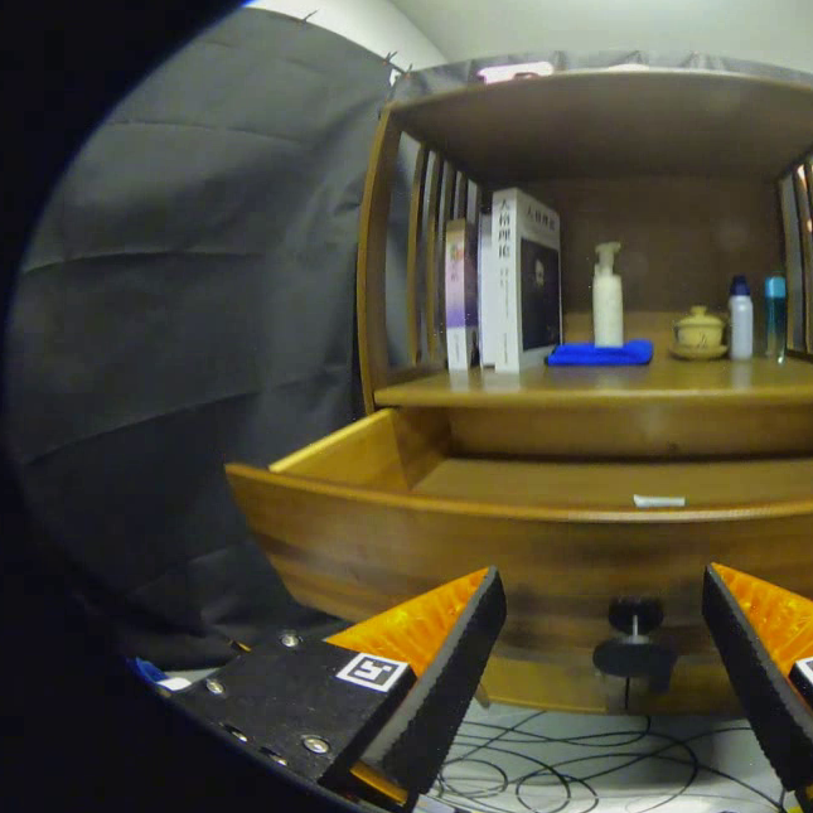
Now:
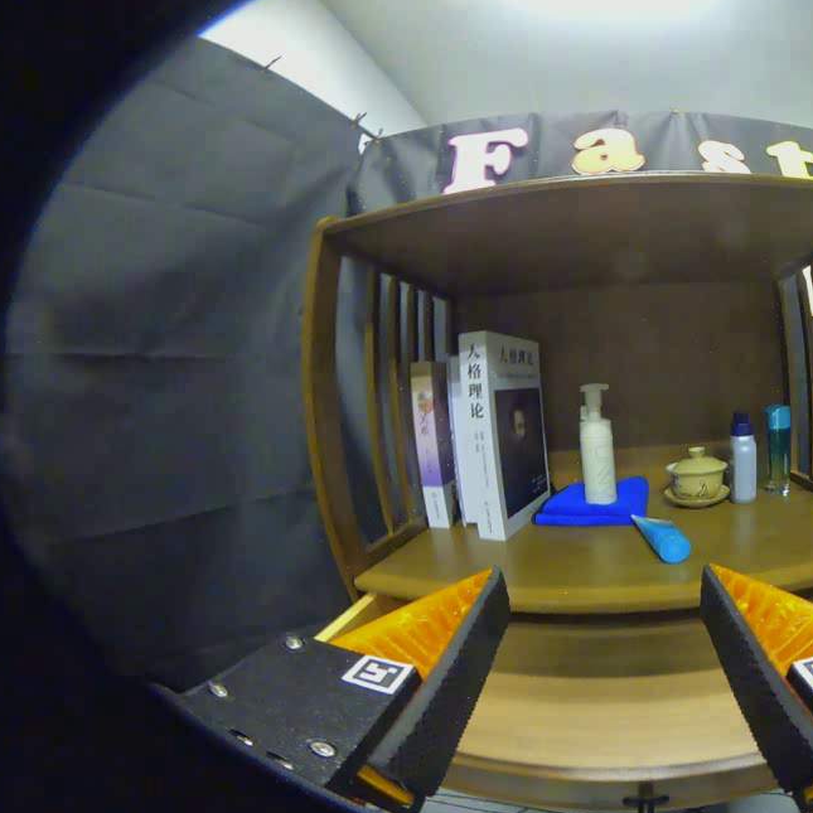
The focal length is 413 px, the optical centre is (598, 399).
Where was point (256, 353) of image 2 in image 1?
[289, 250]
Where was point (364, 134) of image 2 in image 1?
[395, 69]
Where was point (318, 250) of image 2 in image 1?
[383, 126]
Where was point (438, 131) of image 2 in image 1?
[467, 65]
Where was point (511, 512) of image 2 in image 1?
[526, 347]
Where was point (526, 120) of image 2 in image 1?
[551, 56]
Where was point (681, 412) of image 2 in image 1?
[686, 288]
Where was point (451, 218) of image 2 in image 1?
[491, 102]
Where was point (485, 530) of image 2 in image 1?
[501, 362]
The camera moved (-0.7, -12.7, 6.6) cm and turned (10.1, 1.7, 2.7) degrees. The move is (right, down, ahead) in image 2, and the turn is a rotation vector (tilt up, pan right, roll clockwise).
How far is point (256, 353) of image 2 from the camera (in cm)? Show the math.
Match in image 1: (289, 250)
Lens distortion: too large to triangulate
Depth by eye ~ 70.0 cm
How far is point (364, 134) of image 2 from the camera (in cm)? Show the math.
Match in image 1: (395, 69)
Lens distortion: too large to triangulate
Depth by eye ~ 101.8 cm
